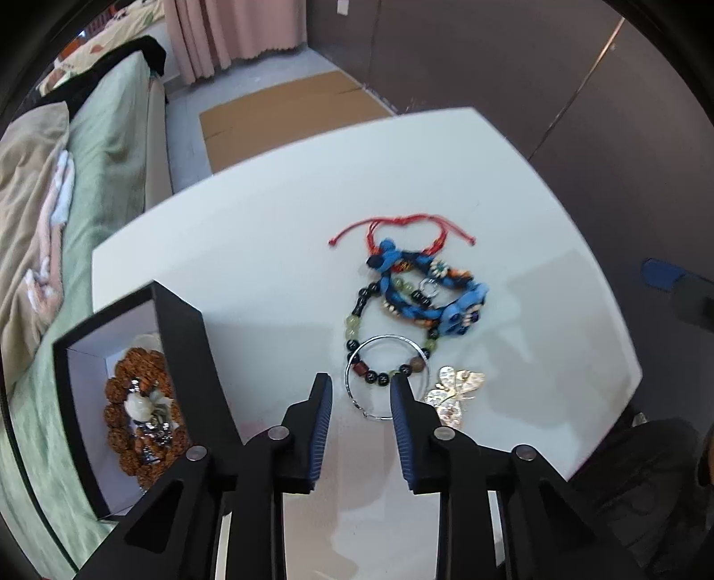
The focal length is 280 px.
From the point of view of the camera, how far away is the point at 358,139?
0.21 meters

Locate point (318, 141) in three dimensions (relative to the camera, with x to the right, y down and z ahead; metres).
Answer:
(-0.037, -0.151, 0.211)

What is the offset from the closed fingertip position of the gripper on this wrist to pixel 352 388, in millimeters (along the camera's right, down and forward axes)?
(-4, 12, 29)

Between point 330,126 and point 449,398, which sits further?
point 330,126

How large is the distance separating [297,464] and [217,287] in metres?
0.14

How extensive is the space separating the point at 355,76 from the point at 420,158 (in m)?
1.13

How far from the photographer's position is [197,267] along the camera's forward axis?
0.562ft

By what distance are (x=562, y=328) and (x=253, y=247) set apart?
0.25 meters

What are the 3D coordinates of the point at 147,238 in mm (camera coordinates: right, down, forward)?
(-178, -60, 174)

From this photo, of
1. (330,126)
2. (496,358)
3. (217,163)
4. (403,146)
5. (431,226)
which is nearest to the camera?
(496,358)

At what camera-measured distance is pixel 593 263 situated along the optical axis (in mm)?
197

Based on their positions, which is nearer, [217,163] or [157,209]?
[157,209]

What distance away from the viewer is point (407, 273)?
0.18m

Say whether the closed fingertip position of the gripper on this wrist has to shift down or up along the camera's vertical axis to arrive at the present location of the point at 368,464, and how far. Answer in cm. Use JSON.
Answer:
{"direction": "down", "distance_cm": 5.8}

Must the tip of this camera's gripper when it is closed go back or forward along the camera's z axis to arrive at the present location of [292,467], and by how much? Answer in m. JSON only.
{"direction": "back", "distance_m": 0.065}

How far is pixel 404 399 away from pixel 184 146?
1153 mm

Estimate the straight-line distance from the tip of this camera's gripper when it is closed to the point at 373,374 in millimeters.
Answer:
31

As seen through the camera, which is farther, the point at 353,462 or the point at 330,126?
the point at 330,126

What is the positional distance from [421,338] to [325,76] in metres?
1.34

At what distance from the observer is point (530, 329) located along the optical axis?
17.7 cm

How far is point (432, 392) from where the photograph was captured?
0.16 m

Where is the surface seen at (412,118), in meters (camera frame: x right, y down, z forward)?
(0.054, -0.198, 0.229)

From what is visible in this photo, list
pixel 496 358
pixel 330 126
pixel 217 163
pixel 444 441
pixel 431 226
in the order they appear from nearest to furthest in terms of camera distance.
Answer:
pixel 444 441 → pixel 496 358 → pixel 431 226 → pixel 217 163 → pixel 330 126

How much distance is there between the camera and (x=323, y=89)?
87.2 centimetres

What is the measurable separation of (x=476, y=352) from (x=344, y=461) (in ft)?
0.36

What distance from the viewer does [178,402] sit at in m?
0.09

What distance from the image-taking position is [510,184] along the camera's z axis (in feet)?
0.70
